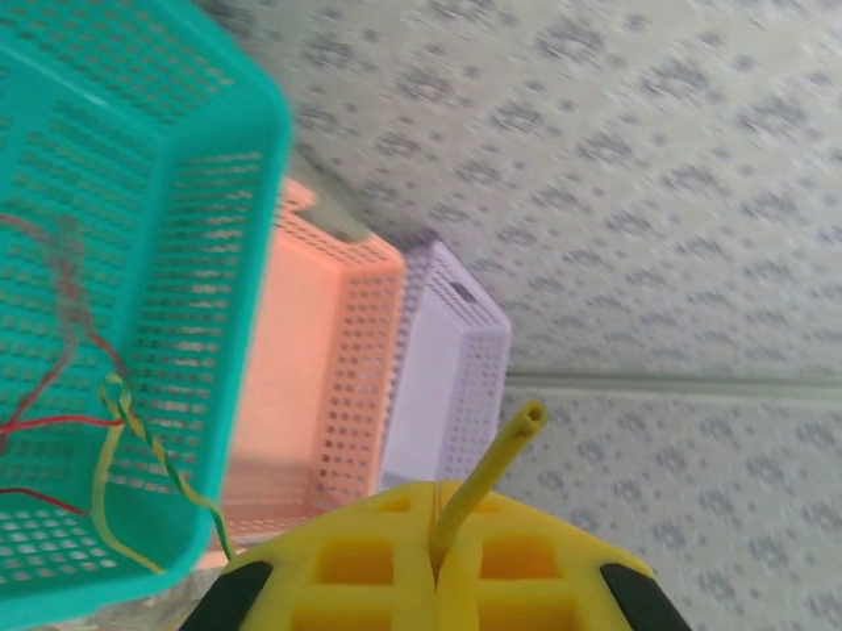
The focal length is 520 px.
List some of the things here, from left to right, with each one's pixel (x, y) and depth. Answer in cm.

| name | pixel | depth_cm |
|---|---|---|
| teal plastic basket | [144, 124] | 39.2 |
| orange plastic basket | [307, 443] | 53.8 |

